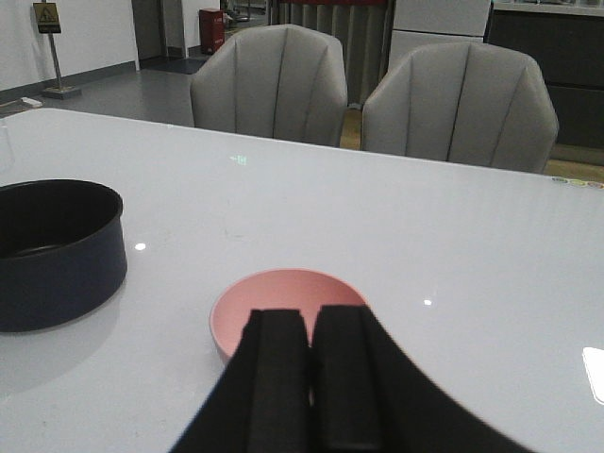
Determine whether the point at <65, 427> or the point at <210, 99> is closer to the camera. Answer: Closer: the point at <65, 427>
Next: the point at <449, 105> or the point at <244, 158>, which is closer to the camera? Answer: The point at <244, 158> is closer to the camera.
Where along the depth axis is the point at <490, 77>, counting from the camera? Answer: About 120.4 cm from the camera.
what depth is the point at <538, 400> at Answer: The depth is 38.4 cm.
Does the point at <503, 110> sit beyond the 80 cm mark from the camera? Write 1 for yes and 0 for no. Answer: 1
